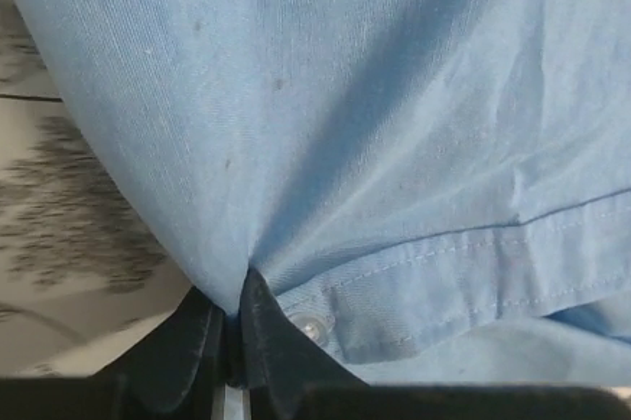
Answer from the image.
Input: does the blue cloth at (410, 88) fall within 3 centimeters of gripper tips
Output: nope
